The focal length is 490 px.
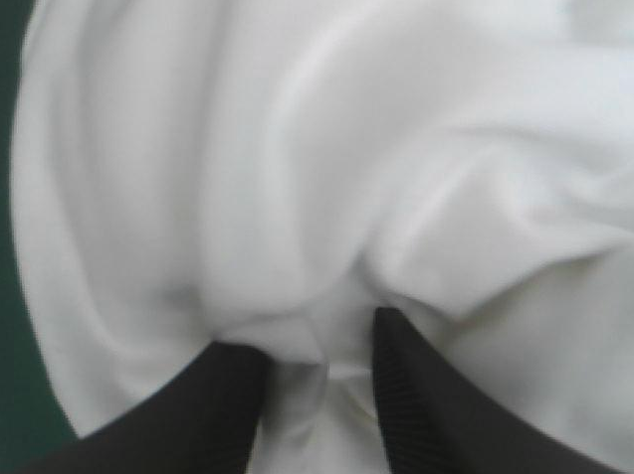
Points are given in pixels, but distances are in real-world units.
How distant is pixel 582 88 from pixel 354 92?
45 mm

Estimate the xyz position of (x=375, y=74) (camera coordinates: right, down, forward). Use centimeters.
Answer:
(1.3, -3.5, 10.4)

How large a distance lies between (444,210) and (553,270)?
0.091 feet

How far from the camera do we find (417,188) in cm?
10.7

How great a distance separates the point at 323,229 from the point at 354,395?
4.4 centimetres

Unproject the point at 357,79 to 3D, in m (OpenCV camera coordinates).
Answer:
(0.009, -0.034, 0.105)

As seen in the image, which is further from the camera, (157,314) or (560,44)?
(157,314)

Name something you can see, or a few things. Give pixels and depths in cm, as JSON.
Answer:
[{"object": "T-shirt", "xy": [317, 147], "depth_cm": 10.9}]

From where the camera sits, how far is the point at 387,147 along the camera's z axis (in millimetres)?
105

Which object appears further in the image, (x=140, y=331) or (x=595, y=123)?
(x=140, y=331)

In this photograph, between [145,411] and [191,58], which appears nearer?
[145,411]

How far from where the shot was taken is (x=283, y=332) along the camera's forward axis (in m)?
0.116

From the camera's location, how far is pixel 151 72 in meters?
0.110

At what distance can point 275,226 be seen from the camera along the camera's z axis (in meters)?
0.111

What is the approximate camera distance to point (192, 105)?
11.0 cm

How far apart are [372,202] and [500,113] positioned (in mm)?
31

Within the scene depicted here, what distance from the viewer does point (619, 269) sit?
0.356ft

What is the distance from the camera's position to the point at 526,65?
98 millimetres
